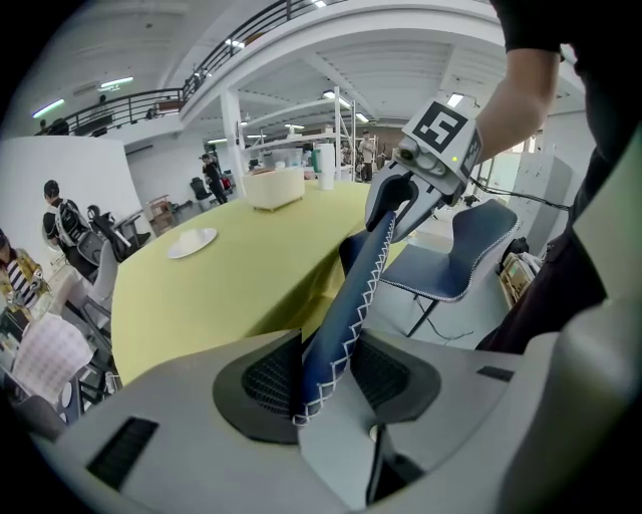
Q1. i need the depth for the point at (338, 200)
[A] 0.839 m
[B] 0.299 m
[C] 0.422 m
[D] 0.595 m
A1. [D] 0.595 m

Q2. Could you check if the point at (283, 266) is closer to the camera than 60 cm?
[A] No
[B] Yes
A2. [B] Yes

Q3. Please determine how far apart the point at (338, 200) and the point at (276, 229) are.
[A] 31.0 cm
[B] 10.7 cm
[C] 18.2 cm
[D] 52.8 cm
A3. [A] 31.0 cm

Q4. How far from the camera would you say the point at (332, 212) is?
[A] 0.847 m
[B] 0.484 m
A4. [B] 0.484 m

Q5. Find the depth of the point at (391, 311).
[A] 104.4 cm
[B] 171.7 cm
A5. [A] 104.4 cm

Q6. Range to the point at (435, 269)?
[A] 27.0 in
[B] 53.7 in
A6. [A] 27.0 in

